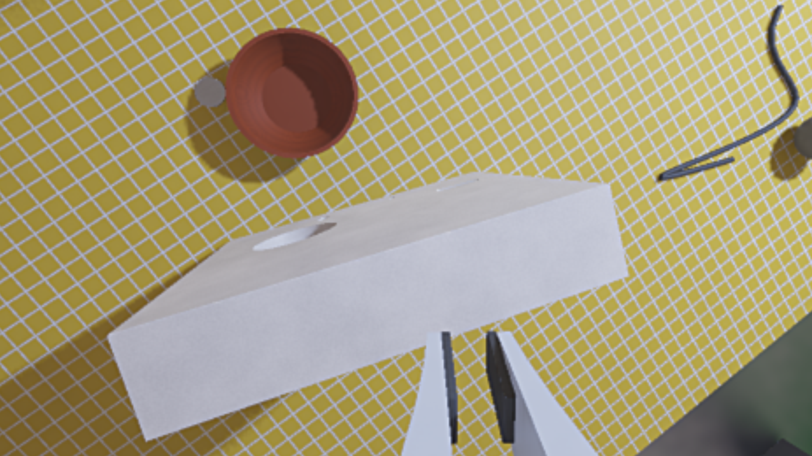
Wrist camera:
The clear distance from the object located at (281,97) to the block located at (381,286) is 1.6 inches.
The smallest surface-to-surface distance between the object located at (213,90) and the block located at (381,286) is 3.5 inches.
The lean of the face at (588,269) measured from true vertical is 90 degrees.
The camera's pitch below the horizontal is 78 degrees.
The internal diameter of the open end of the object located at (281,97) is 3.0 inches.
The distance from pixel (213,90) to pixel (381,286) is 8.4 inches.
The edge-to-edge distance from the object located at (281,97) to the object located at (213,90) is 0.6 inches.
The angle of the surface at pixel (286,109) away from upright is 90 degrees.
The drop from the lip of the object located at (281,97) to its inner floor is 0.9 inches.
